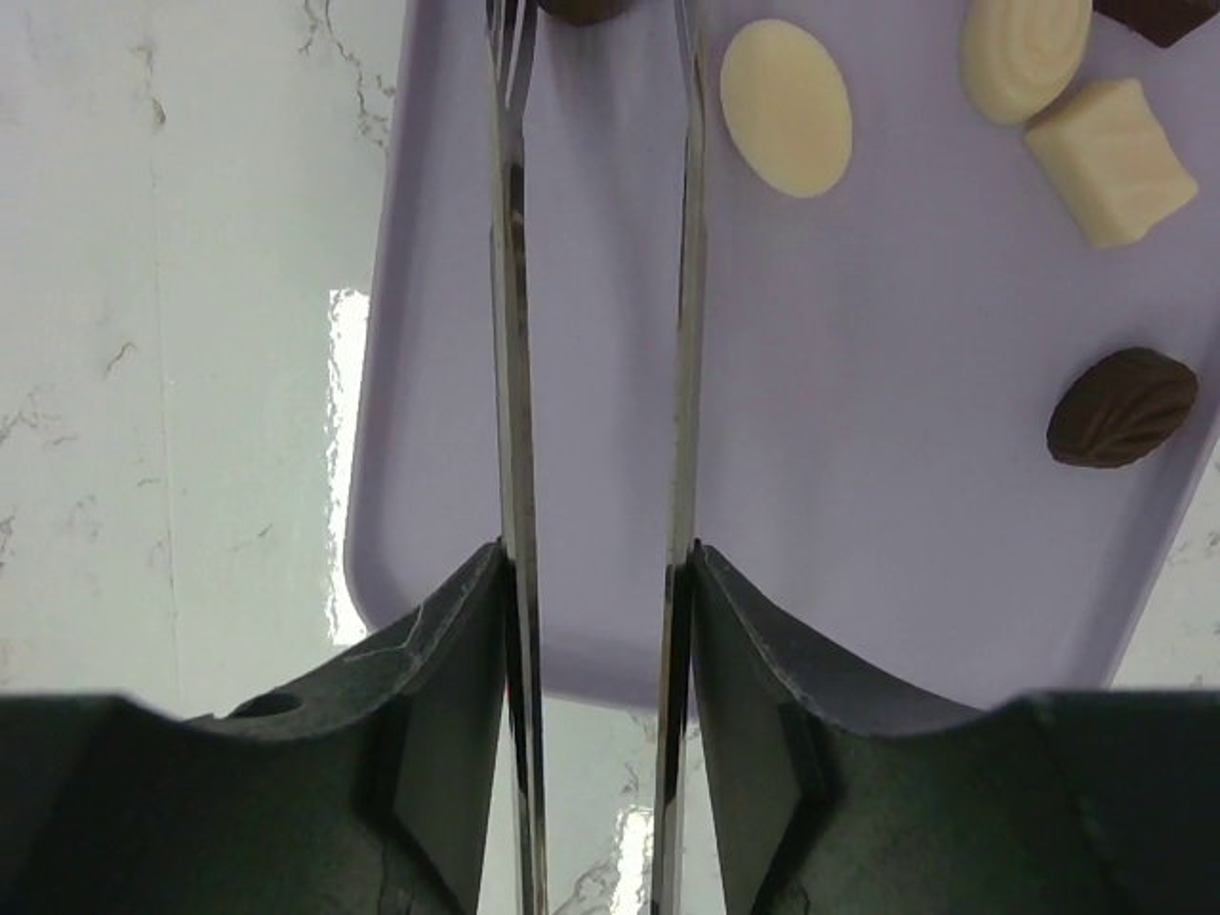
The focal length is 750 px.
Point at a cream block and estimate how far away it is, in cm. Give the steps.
Pixel: (1110, 161)
Opposite edges: (1073, 99), (1153, 225)
Apparent size = √((1153 - 1073)² + (225 - 99)²) = 149 px
Physical size ≈ 3.6 cm
Distance from the camera = focal length · physical size / apparent size = 750 · 3.6 / 149 = 18.1 cm
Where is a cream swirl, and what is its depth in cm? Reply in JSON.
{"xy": [1028, 54], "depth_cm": 17.2}
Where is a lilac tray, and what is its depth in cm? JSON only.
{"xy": [858, 479], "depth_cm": 20.9}
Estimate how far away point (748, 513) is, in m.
0.212
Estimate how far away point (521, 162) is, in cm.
18.8
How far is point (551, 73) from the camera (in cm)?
18.2
